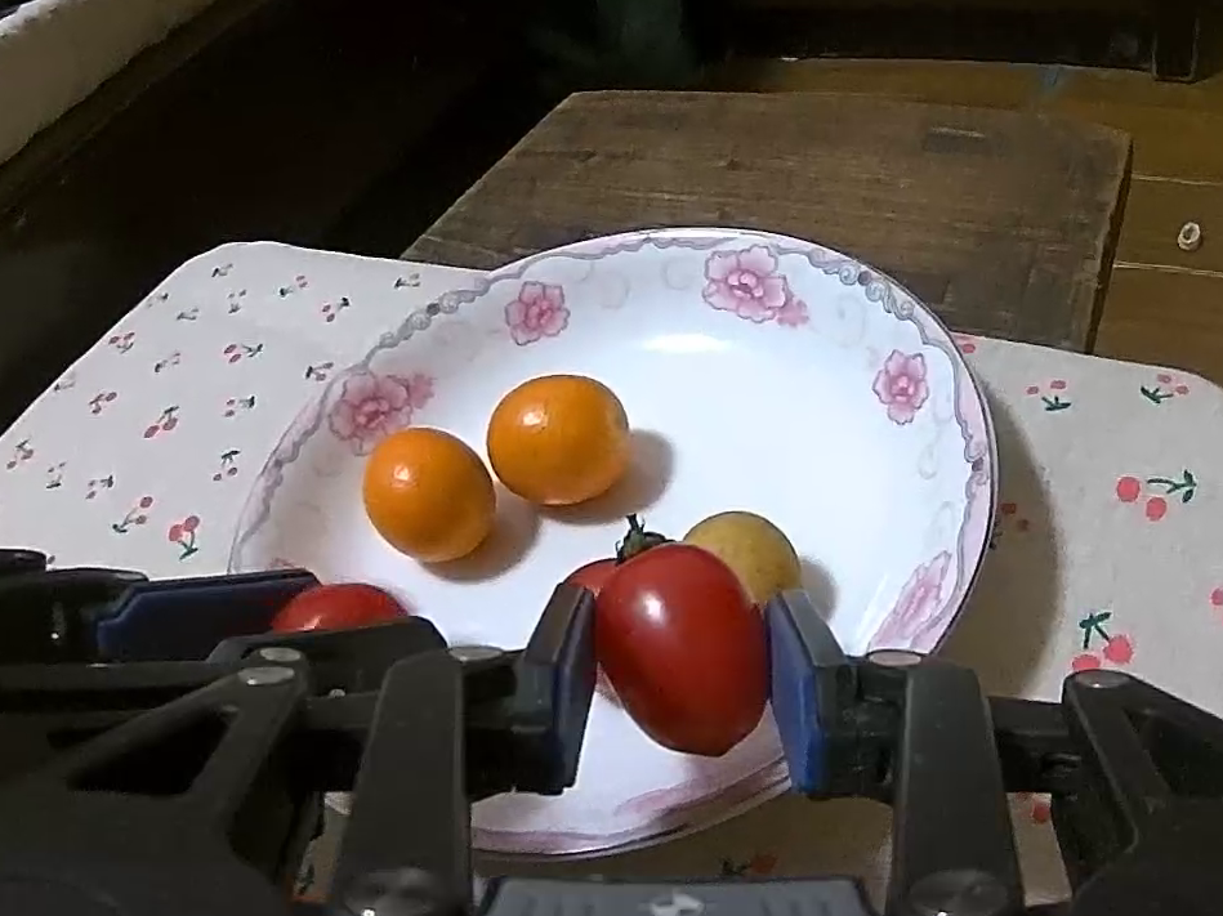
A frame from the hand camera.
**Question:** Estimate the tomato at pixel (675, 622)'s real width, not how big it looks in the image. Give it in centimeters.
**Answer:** 2.4

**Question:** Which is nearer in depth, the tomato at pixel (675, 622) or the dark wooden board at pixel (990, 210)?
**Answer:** tomato

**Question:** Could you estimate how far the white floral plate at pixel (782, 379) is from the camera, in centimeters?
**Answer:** 25.7

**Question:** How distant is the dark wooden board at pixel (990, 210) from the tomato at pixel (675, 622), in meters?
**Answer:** 0.247

